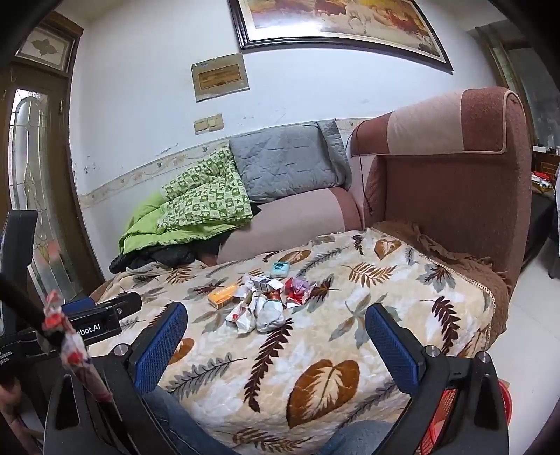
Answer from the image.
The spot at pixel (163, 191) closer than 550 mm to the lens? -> nope
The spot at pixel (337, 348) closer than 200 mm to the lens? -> nope
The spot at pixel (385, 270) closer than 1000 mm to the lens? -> yep
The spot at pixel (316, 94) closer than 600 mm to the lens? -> nope
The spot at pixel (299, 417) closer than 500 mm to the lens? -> yep
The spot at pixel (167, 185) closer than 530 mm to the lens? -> nope
